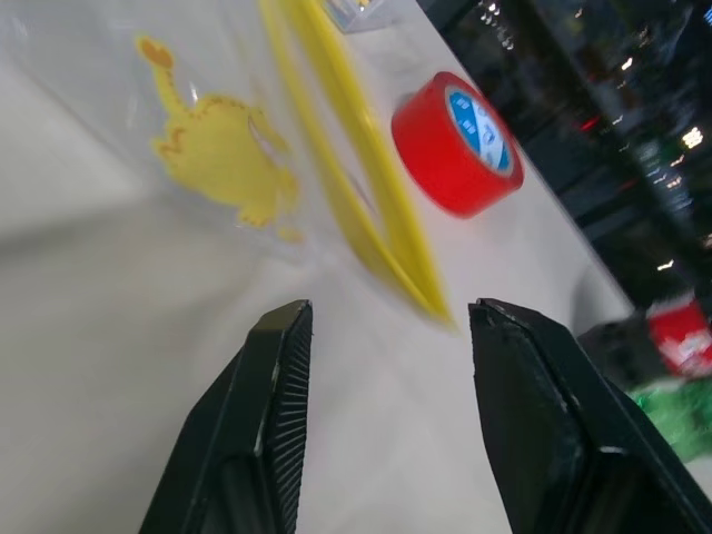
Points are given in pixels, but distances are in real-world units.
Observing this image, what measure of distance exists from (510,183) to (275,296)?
0.221m

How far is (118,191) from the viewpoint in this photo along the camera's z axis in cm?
16.7

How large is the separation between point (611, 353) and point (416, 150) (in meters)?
0.226

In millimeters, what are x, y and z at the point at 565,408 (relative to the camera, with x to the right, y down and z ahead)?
(30, 20, 61)

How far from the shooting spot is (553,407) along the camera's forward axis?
0.061 metres

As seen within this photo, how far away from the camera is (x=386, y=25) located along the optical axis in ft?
1.431

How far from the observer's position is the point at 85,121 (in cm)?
17.0

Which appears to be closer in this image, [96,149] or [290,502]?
[290,502]

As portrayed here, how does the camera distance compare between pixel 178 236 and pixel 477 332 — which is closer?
pixel 477 332

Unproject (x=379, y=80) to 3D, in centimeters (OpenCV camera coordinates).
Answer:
(2.5, -16.0, 37.7)

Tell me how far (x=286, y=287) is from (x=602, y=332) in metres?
0.293

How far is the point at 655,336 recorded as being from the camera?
1.068 ft

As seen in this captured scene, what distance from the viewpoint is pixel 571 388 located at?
6.2cm

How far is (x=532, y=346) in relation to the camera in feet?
0.232

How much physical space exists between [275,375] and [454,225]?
305mm

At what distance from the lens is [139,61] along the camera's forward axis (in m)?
0.203

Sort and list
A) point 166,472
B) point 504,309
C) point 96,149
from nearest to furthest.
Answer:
point 166,472, point 504,309, point 96,149

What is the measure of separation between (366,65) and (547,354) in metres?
0.355

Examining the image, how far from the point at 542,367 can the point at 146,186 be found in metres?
0.163

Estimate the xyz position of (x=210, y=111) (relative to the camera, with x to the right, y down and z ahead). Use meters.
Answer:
(-0.070, -0.077, 0.218)

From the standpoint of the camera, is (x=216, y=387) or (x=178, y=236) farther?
(x=178, y=236)

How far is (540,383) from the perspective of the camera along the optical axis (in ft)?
0.213

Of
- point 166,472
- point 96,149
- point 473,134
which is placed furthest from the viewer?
point 473,134
